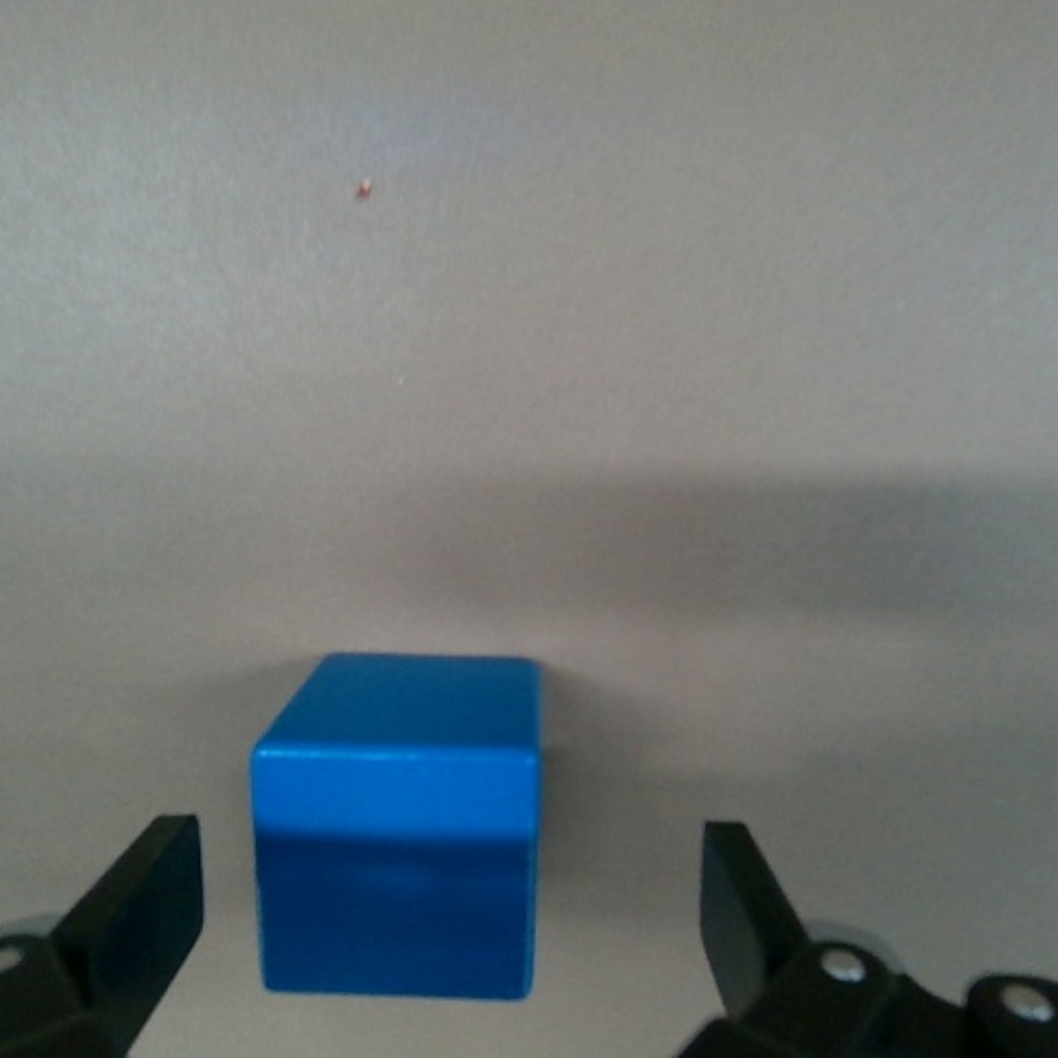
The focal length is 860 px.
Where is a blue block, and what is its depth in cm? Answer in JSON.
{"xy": [395, 772], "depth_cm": 14.2}
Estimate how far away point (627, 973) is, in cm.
20.7
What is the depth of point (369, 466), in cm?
18.6
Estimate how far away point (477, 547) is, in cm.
18.9
